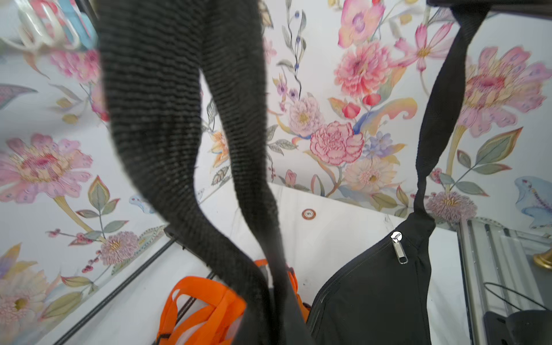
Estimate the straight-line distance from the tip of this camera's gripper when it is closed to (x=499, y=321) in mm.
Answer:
453

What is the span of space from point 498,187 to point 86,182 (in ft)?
3.071

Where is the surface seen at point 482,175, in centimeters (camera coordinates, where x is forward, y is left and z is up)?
(41.6, -45.1, -1.5)

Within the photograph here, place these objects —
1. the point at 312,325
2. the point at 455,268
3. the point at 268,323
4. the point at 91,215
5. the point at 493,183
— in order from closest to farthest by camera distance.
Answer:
the point at 268,323, the point at 312,325, the point at 455,268, the point at 493,183, the point at 91,215

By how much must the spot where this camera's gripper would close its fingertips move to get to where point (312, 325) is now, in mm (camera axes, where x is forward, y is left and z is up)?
(119, -44, -112)

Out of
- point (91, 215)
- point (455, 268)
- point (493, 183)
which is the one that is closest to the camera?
point (455, 268)

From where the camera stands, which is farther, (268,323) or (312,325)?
(312,325)

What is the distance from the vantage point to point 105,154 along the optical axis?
492 millimetres

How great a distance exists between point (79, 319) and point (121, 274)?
99mm

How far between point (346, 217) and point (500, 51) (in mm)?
416

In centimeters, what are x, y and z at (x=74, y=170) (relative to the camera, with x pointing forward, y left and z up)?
(44.9, 46.4, -0.4)

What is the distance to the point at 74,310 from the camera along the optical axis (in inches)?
18.16

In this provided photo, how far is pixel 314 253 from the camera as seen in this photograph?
46.5 cm

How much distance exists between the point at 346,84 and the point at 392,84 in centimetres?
9.9

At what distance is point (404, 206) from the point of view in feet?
1.776

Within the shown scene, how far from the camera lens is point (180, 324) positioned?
1.217 ft

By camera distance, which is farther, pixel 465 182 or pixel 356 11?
pixel 465 182

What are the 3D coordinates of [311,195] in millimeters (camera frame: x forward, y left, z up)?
(629, -123, -84)

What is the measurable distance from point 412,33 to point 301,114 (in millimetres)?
294

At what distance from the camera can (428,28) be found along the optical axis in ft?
1.171

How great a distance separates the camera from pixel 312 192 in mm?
708

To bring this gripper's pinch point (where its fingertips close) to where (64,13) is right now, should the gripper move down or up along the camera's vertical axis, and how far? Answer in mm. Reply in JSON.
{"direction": "up", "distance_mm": 246}

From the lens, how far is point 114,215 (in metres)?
0.527

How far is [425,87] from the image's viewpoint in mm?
399

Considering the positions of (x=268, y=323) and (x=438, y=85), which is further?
(x=438, y=85)

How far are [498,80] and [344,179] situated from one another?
364 millimetres

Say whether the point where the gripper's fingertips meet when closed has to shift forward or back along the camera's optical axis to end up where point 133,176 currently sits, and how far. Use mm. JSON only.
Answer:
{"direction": "back", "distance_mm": 44}
